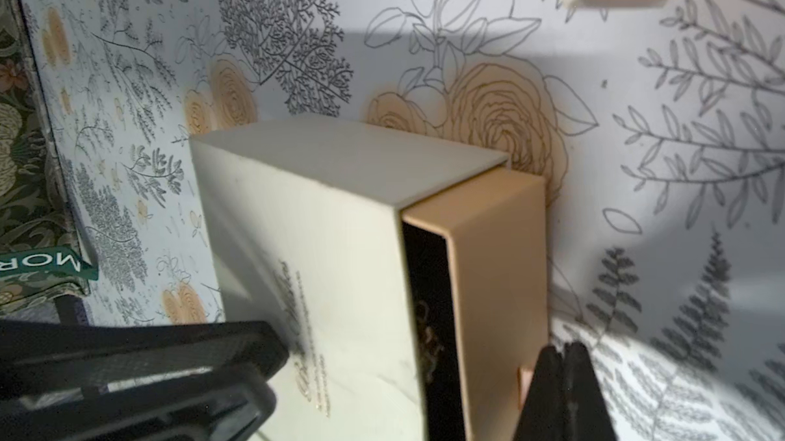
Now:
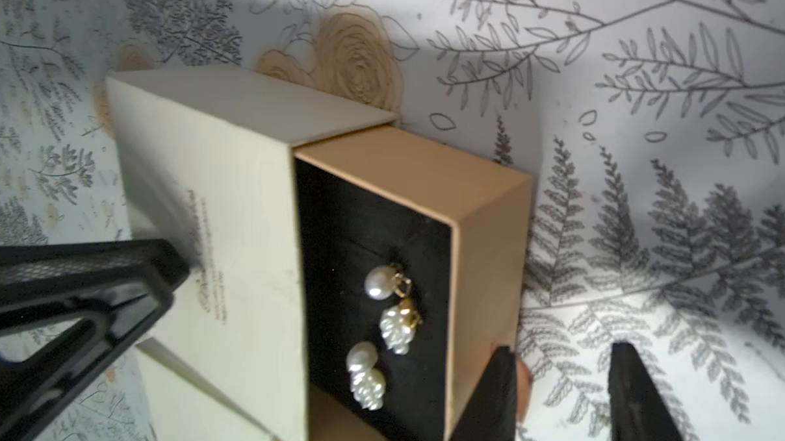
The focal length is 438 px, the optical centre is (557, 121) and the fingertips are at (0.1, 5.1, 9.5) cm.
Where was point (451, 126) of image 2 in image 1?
[635, 230]
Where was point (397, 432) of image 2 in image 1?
out of view
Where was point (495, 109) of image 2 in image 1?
[712, 223]
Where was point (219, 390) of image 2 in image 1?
out of view
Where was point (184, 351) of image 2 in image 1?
out of view
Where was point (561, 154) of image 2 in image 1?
out of view
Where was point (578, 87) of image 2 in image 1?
out of view
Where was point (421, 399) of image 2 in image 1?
out of view
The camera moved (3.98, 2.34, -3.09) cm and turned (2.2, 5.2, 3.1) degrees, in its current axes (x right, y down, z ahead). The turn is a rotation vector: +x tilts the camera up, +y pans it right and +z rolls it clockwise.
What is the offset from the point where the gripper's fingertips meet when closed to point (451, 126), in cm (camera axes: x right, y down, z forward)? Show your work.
Match in image 1: (635, 230)
Lens distortion: small
Without the rotation = (635, 230) rotated by (-2.2, -5.2, -3.1) degrees = (601, 243)
Parallax in x = 601 - 451 = 150 px
Pixels from centre = 601 - 557 = 44 px
Depth = (focal length × move right - pixels from centre × move ahead) / parallax = (438 × 3.98 - 44 × (-3.09)) / 150 = (1743.24 - (-135.96)) / 150 = 1879.2 / 150 = 12.5 cm
Right of the camera = (x - centre x) × depth / focal length = (451 - 557) × 12.5 / 438 = -3.0 cm
Down from the camera = (y - centre y) × depth / focal length = (126 - 121) × 12.5 / 438 = 0.1 cm
From the fingertips = (right, down, depth) - fingertips = (-3.0, 0.1, 12.5) - (0.1, 5.1, 9.5) = (-3.1, -5.0, 3.0) cm
Between the fingers? no
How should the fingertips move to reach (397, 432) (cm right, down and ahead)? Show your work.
Match in image 1: out of view, so can't triangulate
Depth ≈ 13.3 cm
Right of the camera ≈ -4.9 cm
Down from the camera ≈ 8.8 cm
From the fingertips = (right, down, depth) - fingertips = (-4.9, 8.8, 13.3) - (0.1, 5.1, 9.5) = (-5.0, 3.7, 3.8) cm
Between the fingers? no
